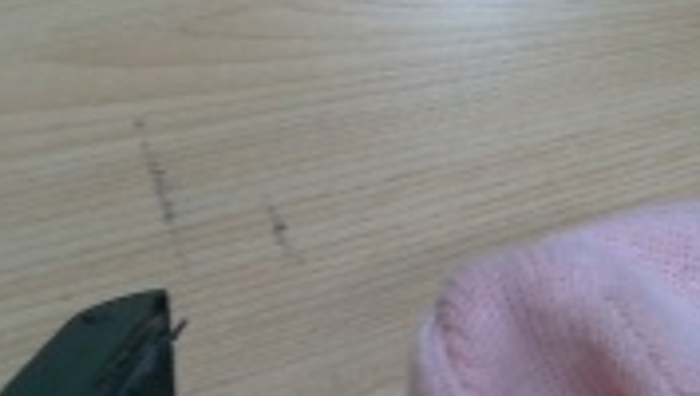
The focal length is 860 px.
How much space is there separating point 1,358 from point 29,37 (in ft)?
0.279

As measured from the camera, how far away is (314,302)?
0.173 m

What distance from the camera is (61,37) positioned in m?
0.211

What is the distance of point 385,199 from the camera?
190 mm

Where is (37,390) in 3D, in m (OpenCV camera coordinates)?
(-0.028, 0.017, 0.075)

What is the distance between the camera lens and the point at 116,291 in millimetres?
171

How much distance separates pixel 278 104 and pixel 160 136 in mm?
28

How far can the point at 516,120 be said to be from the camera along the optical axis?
0.207 metres

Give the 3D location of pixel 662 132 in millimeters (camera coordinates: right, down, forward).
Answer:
(75, -15, 209)

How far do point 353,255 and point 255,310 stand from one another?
25mm

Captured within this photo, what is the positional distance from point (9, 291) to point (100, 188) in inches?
1.17

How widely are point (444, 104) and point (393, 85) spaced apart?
0.044ft

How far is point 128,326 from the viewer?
8.9cm

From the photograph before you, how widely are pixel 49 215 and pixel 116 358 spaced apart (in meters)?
0.107

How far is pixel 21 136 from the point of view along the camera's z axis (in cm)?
19.2

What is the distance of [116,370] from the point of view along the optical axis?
0.081 m

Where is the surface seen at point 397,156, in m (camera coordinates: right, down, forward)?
(0.011, -0.009, 0.197)

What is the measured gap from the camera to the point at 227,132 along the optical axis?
19.7 centimetres
